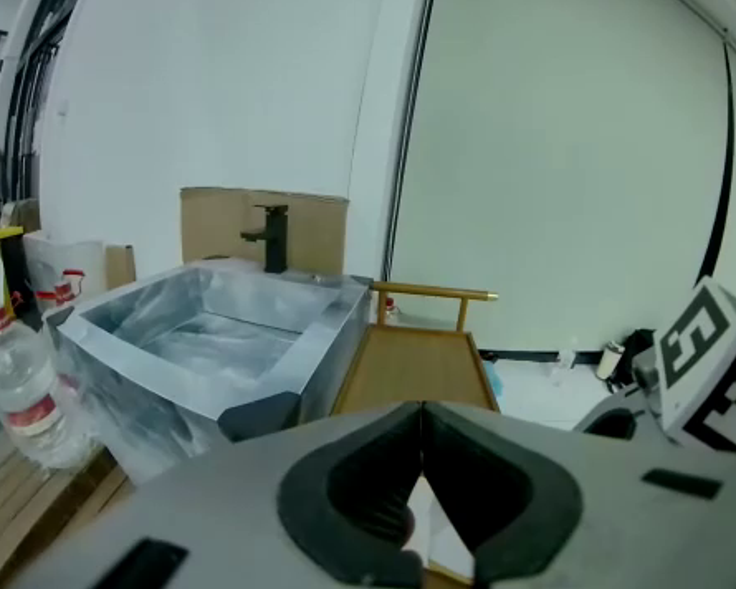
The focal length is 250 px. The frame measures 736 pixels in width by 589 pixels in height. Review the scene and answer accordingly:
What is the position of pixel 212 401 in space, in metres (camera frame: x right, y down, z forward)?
(-0.162, 0.110, 0.236)

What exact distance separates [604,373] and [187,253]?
1806 mm

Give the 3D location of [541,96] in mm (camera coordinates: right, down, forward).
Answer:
(573, -687, 571)

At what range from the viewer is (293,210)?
67.4 centimetres

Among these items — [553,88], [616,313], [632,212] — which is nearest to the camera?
[553,88]

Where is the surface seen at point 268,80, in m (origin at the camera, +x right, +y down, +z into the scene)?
(-0.323, -0.619, 0.583)

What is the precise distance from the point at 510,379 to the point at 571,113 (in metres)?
1.079

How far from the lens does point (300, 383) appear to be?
0.283 m

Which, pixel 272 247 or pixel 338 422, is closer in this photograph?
pixel 338 422

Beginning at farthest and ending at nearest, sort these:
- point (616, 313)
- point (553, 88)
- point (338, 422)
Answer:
point (616, 313) > point (553, 88) > point (338, 422)

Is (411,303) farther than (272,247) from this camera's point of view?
Yes

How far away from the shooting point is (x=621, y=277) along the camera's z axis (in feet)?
2.377

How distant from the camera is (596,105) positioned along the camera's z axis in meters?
0.521

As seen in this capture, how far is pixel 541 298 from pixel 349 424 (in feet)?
3.271

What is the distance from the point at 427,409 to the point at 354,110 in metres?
0.725

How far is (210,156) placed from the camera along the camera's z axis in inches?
27.17

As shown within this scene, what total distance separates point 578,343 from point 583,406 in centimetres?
27.9

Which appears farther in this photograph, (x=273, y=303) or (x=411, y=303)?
(x=411, y=303)

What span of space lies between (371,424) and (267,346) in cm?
54.6

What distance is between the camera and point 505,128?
0.641 m

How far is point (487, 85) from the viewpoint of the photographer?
60.1 cm

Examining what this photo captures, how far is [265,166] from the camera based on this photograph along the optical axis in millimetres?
670

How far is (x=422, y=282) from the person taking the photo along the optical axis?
86.6 centimetres
